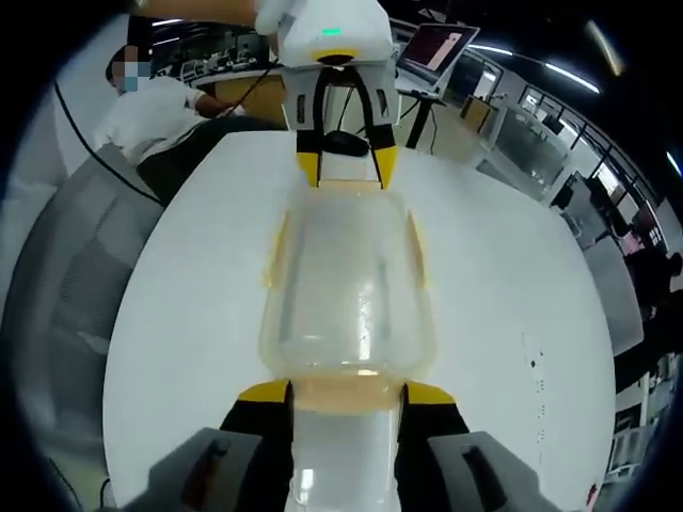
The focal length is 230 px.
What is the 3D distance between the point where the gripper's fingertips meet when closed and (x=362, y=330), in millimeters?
52

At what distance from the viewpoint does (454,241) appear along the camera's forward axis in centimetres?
31.7

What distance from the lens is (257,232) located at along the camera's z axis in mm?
275

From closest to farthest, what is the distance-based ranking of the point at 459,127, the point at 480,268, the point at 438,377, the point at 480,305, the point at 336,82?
the point at 336,82 → the point at 438,377 → the point at 480,305 → the point at 480,268 → the point at 459,127

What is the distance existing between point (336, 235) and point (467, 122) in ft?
15.426

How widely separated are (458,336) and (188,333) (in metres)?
0.307

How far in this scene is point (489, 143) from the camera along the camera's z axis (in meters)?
0.841

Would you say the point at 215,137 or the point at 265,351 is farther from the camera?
the point at 215,137

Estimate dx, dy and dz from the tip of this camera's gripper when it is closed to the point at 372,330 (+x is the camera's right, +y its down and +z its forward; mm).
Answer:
(13, -7, 53)

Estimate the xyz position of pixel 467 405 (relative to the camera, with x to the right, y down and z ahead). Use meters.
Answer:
(0.140, 0.151, 0.191)

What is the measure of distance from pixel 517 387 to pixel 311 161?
370mm

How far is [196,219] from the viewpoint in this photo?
274 mm

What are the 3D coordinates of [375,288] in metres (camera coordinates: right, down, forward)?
(0.029, 0.015, 0.201)

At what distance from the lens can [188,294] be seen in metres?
0.216

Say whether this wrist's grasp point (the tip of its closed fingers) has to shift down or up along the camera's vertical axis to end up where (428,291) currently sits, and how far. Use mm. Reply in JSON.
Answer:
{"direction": "up", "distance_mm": 31}

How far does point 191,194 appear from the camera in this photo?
0.980ft

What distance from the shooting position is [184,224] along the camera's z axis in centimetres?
26.6

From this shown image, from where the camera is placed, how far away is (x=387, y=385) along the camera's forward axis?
10.5 cm

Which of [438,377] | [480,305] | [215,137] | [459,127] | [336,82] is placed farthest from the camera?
[459,127]

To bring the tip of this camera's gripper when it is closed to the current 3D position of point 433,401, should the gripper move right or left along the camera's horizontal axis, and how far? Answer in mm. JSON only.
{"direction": "right", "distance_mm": 28}

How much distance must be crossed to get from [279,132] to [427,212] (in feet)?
1.229

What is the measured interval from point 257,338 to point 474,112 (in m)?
4.774

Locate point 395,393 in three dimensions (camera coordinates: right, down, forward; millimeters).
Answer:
(27, 63, 103)

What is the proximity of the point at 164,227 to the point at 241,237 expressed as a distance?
14.2 cm

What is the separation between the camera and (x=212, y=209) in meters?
0.287

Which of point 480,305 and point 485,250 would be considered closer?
point 480,305

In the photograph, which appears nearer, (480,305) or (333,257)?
(333,257)
